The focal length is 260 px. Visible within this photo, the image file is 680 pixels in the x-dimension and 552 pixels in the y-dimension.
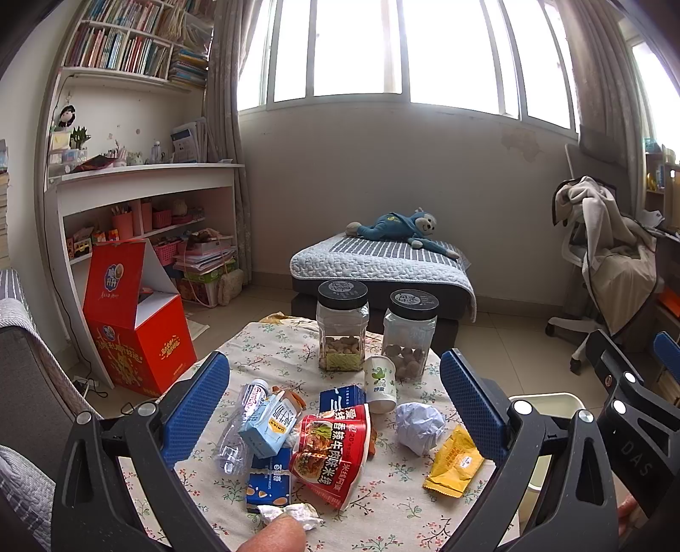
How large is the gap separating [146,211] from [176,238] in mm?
261

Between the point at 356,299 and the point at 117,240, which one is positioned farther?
the point at 117,240

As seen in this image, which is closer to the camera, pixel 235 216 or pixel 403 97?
pixel 403 97

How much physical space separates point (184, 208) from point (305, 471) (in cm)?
137.9

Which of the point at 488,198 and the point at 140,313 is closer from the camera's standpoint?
the point at 140,313

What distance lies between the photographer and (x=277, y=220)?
4.703 ft

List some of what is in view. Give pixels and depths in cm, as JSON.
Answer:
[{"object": "red noodle packet", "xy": [336, 454], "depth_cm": 25.9}, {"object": "crumpled paper ball", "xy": [419, 427], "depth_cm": 31.0}, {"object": "paper cup", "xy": [379, 378], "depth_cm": 39.6}, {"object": "red box", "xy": [136, 323], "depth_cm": 58.2}, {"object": "yellow wrapper", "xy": [454, 463], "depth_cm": 28.2}, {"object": "covered ottoman", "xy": [383, 268], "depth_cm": 75.7}]

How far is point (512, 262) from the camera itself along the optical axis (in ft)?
3.809

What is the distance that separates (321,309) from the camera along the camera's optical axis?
1.541ft

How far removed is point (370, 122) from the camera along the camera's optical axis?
1.125 metres

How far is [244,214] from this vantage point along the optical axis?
1.413 meters

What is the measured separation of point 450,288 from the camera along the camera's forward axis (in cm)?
67.8

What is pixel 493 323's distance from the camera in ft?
3.832

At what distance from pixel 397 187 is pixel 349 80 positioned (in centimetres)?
66.6

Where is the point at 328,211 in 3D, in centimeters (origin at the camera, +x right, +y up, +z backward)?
(-3.1, 36.7, -134.0)

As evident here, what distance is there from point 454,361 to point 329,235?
4.323 feet

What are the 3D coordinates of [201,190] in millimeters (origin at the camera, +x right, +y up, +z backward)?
(-788, 534, -1341)

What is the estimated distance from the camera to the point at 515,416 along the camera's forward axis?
63 mm
